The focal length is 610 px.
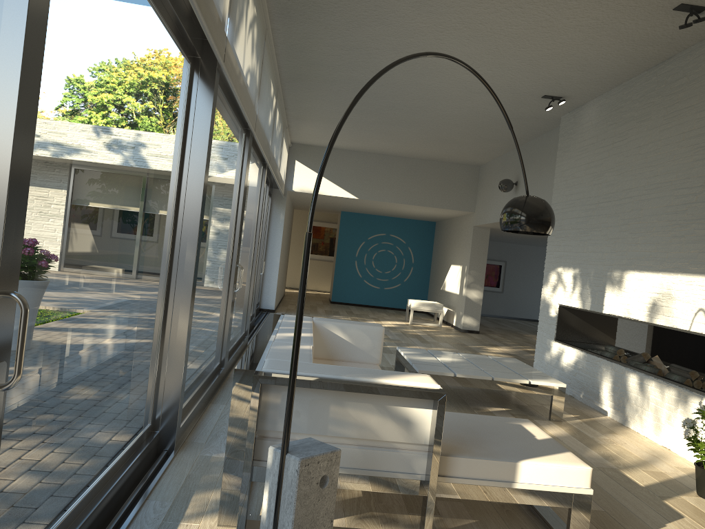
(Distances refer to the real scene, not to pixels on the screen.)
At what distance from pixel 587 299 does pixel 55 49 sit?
17.8ft

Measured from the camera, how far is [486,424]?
10.2 ft

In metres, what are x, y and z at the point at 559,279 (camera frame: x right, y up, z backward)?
(2.27, -0.26, -6.69)

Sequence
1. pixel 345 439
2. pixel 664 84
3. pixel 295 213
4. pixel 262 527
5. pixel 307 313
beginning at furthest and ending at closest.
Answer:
pixel 295 213
pixel 307 313
pixel 664 84
pixel 345 439
pixel 262 527

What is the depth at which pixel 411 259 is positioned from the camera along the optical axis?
47.7ft

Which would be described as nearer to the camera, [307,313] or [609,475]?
[609,475]

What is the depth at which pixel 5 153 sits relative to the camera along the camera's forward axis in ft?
4.50

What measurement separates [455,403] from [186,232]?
2.97 m

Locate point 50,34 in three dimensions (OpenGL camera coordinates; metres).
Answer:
(-0.79, 0.58, -1.59)

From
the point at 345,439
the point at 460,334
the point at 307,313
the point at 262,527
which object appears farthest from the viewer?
the point at 307,313

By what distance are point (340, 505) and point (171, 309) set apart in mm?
1325

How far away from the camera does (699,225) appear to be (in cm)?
437

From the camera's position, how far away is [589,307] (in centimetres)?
592

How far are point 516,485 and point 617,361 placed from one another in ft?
10.7

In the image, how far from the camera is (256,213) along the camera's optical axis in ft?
22.5

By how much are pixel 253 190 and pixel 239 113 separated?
1.81 meters

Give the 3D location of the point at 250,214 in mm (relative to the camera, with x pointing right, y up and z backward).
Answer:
(-1042, 432, -6266)

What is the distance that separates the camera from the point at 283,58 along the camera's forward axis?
6128mm

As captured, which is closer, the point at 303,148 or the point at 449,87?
the point at 449,87

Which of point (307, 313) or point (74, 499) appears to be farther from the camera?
point (307, 313)

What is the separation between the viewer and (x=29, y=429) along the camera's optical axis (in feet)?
5.65

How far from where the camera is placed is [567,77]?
18.9 feet

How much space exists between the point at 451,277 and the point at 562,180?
223 inches
